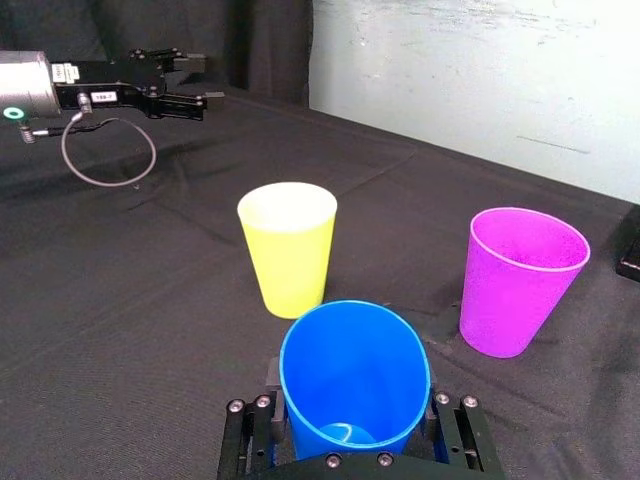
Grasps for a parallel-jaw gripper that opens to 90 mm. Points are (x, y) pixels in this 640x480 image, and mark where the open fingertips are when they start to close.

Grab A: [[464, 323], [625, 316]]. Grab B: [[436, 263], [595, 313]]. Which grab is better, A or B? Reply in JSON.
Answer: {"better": "B", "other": "slips"}

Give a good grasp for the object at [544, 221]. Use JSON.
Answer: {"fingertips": [[445, 253], [591, 300]]}

